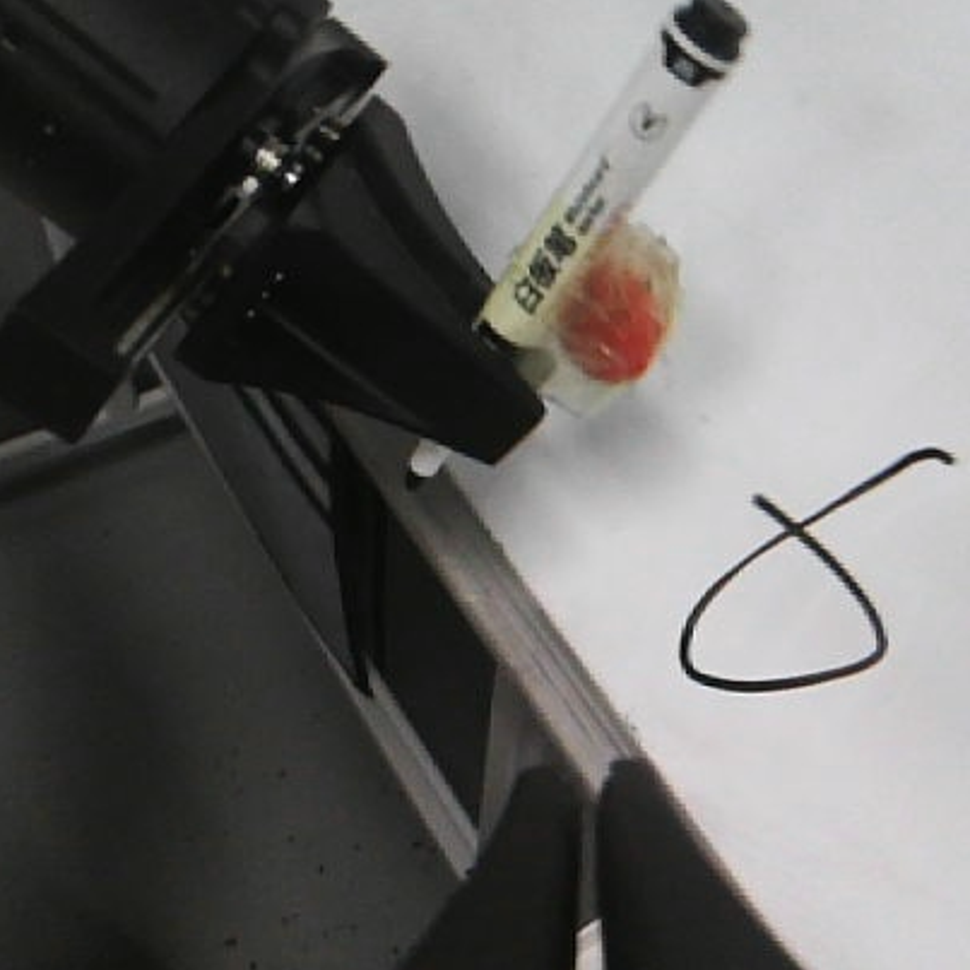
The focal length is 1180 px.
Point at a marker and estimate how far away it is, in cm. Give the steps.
Position in the image: (677, 78)
Opposite edges: (583, 152), (643, 192)
Size in pixels = sqrt((643 - 583)^2 + (192 - 152)^2) = 72 px
True size ≈ 1.3 cm
Distance from the camera = focal length * true size / size in pixels = 1180 * 1.3 / 72 = 21.3 cm
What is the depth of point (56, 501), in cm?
131.2
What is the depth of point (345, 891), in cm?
111.3
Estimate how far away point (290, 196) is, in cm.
21.9
